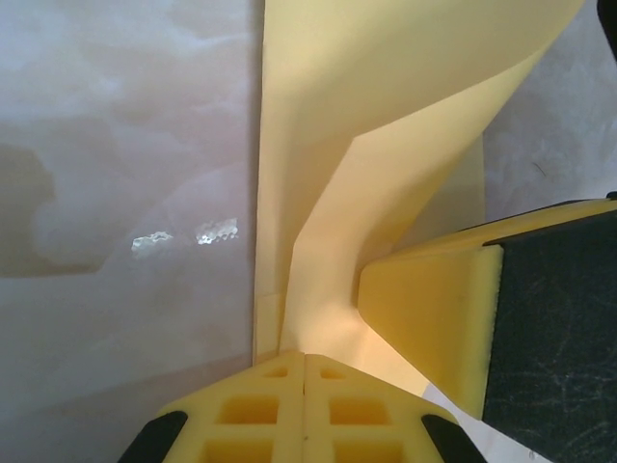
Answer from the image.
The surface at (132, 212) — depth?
3.0 in.
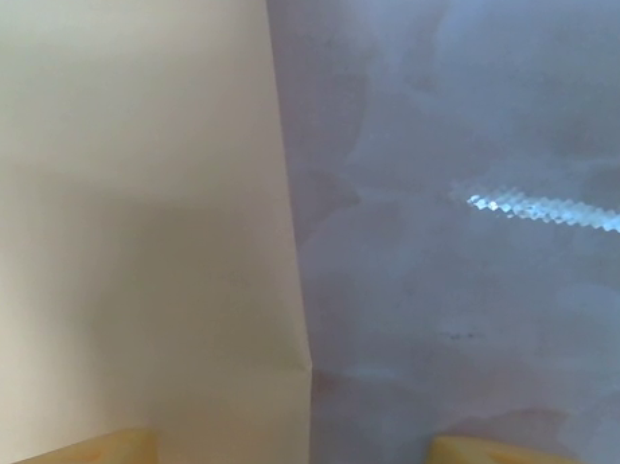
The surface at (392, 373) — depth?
3.4 in.
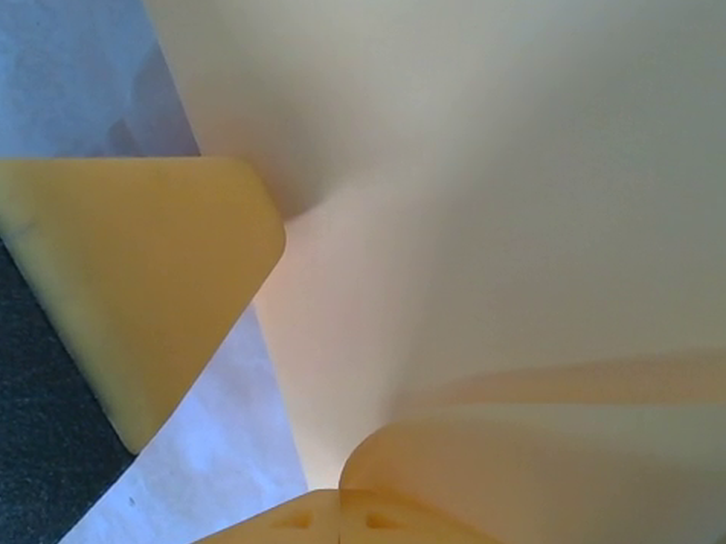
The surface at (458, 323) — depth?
3.2 in.
